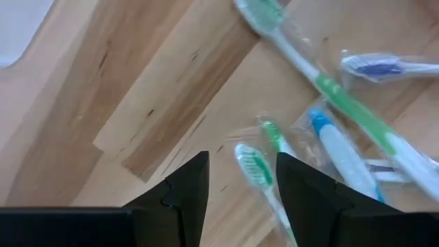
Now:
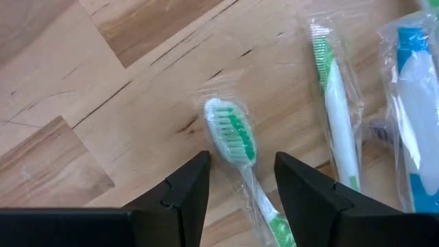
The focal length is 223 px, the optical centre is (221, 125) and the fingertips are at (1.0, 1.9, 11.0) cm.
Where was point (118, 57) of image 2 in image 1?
[139, 176]
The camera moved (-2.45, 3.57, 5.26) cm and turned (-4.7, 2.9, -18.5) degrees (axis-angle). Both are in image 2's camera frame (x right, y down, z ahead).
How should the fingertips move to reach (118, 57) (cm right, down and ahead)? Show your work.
In image 1: (139, 176)
Lens distortion: small
Corrected for the turn = (139, 176) rotated by (4.7, -2.9, 18.5) degrees = (118, 128)
Disparity in y = 128 - 57 = 71 px
Pixels from centre = 128 - 125 = 3 px
Depth = (focal length × move down - pixels from centre × move ahead) / disparity = (223 × 3.57 - 3 × 5.26) / 71 = (796.11 - 15.78) / 71 = 780.33 / 71 = 11.0 cm
Right of the camera = (x - centre x) × depth / focal length = (118 - 221) × 11.0 / 223 = -5.1 cm
Down from the camera = (y - centre y) × depth / focal length = (57 - 125) × 11.0 / 223 = -3.4 cm
From the fingertips = (right, down, depth) - fingertips = (-5.1, -3.4, 11.0) - (1.0, 1.9, 11.0) = (-6.1, -5.3, 0.0) cm
Is that point where the fingertips would close? no
